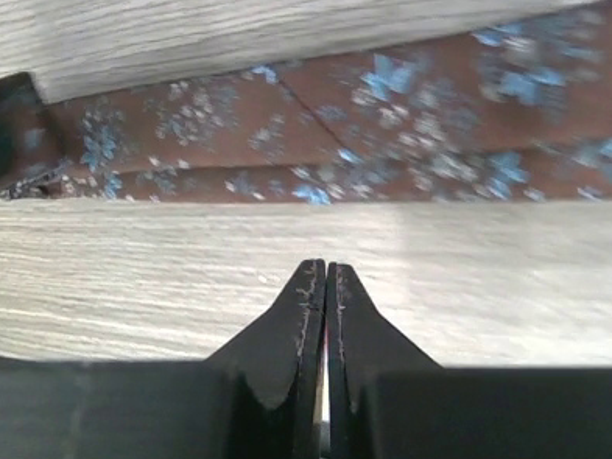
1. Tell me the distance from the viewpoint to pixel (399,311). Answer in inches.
Around 8.0 inches.
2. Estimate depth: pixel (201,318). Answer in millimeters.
Around 251 millimeters.
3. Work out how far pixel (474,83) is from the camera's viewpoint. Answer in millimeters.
Around 157 millimeters.
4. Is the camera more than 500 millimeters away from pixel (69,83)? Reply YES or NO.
NO.
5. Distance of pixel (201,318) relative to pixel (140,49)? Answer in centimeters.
Around 10.7 centimeters.
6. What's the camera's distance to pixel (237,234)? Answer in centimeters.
Around 22.6 centimeters.
